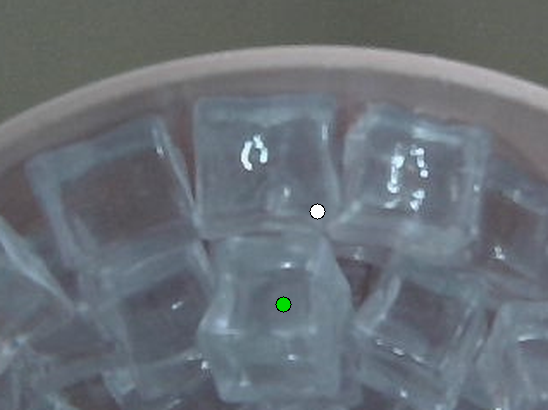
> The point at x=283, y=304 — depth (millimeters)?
143
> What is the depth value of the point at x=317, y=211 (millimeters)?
142
